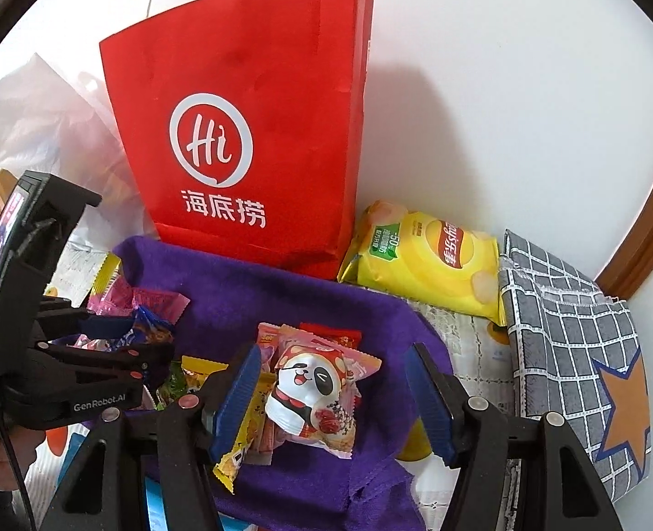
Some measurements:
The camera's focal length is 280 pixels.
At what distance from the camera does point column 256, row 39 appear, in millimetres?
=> 124
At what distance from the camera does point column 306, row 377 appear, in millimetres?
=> 142
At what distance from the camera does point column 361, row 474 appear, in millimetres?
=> 148
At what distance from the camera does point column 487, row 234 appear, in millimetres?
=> 308
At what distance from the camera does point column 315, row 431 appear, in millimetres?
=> 135
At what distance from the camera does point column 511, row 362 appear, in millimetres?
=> 234
